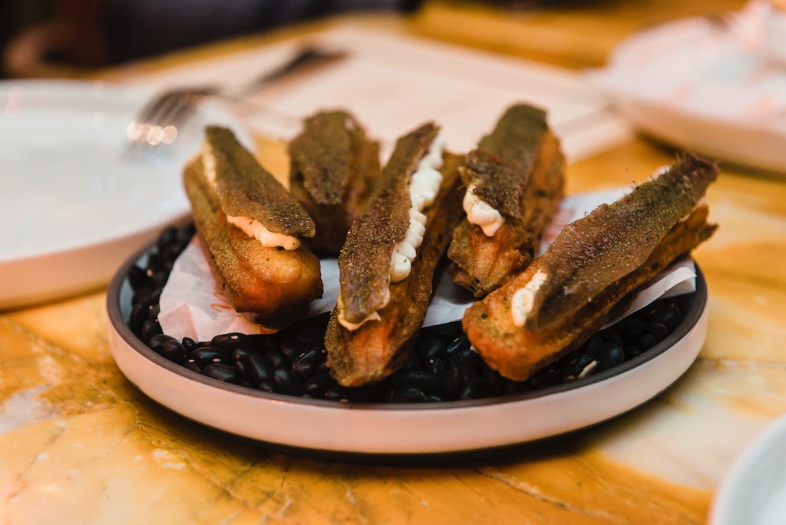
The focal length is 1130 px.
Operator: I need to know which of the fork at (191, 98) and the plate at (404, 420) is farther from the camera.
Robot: The fork.
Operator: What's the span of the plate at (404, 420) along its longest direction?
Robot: 6.5 inches.
